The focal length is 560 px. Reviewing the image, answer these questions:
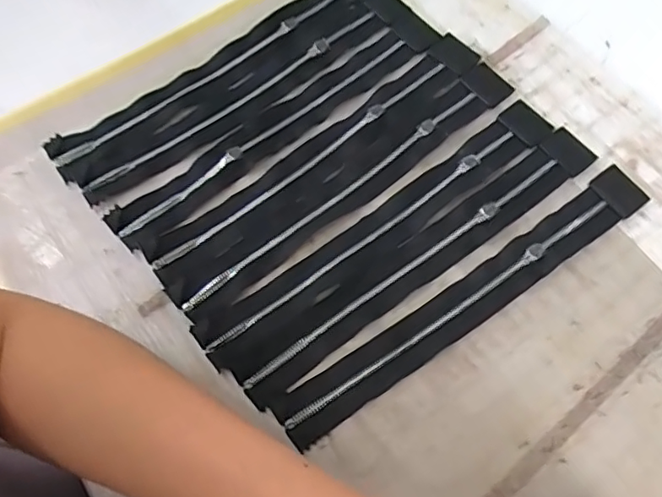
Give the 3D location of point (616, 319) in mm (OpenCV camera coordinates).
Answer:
(186, 46, 367)

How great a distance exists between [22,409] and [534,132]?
36.9 cm

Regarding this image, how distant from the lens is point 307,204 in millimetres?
396

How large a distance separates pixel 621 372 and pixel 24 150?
43.3 centimetres

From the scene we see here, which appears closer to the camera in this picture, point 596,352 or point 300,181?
point 596,352

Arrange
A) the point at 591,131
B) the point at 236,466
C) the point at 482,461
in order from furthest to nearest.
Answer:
the point at 591,131 > the point at 482,461 > the point at 236,466

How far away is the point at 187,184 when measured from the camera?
0.404 m

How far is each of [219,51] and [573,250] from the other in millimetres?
300

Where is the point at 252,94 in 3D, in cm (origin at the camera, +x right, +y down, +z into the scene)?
(-6.1, -11.9, 43.6)

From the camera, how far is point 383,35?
1.479ft

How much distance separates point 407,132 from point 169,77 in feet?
0.616

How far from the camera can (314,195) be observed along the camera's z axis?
0.399m

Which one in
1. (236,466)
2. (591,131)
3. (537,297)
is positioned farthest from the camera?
(591,131)

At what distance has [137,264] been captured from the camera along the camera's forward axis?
37.8cm

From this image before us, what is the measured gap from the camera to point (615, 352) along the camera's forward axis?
0.359m

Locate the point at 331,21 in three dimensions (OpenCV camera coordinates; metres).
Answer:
(0.000, -0.182, 0.453)

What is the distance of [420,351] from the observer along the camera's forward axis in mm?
358

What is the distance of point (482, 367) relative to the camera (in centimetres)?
35.6

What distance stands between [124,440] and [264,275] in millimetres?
152

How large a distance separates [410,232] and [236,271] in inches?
4.79

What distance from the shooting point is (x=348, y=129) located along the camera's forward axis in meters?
0.422

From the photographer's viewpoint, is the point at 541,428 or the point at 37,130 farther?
the point at 37,130

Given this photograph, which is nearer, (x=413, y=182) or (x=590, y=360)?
(x=590, y=360)
